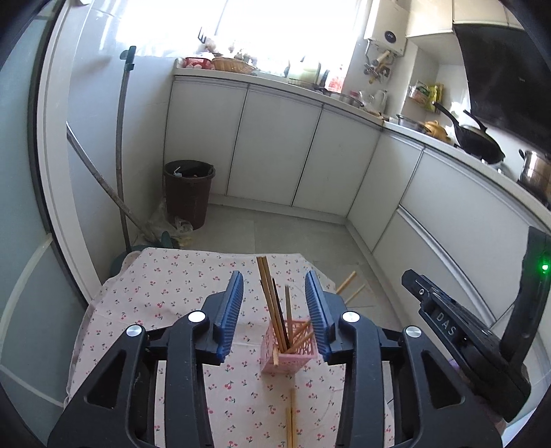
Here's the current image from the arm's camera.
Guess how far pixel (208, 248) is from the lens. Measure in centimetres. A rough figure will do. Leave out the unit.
97
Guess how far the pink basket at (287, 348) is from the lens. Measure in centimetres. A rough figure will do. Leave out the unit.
32
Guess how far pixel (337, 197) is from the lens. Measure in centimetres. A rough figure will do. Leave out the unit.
134
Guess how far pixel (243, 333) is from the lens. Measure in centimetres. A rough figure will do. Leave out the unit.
40
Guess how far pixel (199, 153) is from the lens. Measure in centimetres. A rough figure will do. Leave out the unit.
107
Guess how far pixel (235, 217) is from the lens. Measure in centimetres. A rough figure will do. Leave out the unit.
125
